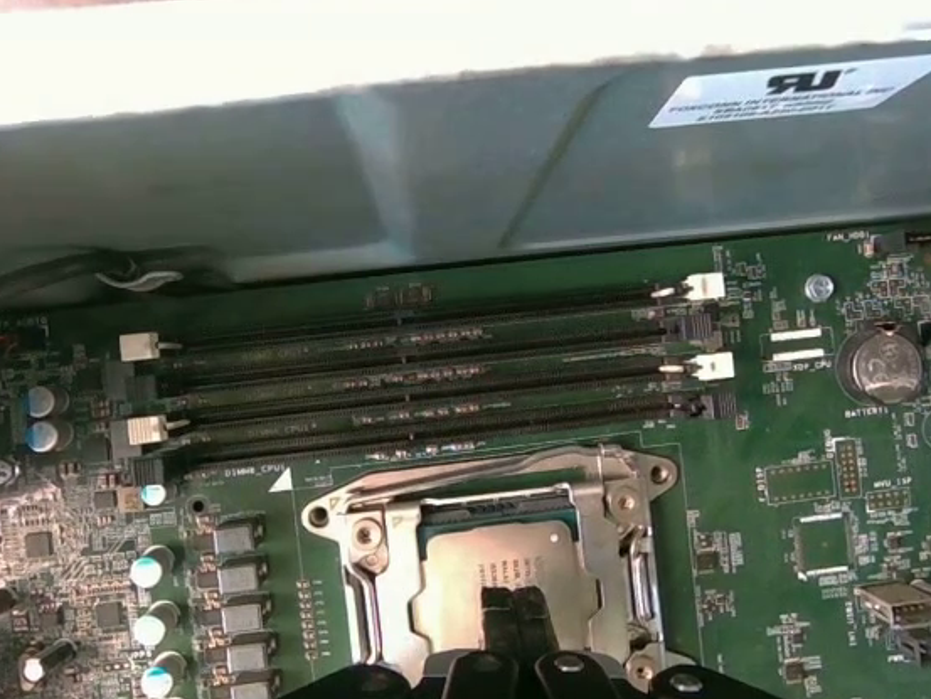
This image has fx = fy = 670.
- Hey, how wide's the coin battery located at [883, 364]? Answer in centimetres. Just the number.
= 2.4
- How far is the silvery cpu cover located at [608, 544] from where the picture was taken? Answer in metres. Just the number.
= 0.180
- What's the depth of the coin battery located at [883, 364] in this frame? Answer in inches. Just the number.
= 7.4
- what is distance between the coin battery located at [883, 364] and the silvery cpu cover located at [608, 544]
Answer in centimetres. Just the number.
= 9.3
